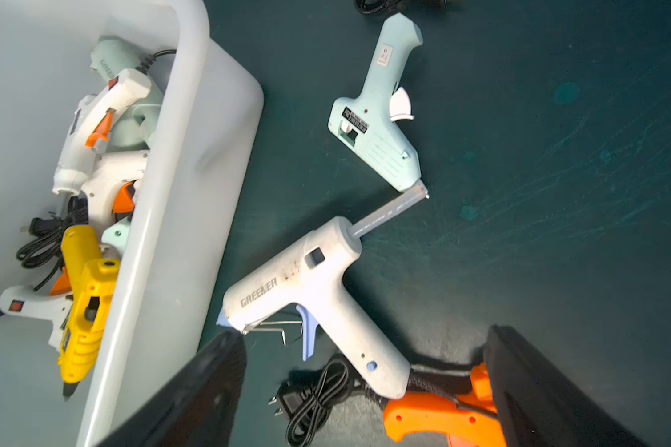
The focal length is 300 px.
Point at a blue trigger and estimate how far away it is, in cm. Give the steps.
Location: (307, 320)
Endpoints: (306, 309), (312, 354)
Size in the image = √((312 - 306)² + (354 - 309)²) = 45 px
True size ≈ 4.5 cm
Depth = focal length · true size / size in the image = 300 · 4.5 / 45 = 30.0 cm
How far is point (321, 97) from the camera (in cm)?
30.2
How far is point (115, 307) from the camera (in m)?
0.21
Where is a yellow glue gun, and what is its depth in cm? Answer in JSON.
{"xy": [91, 270], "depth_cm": 26.6}
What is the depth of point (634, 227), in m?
0.22
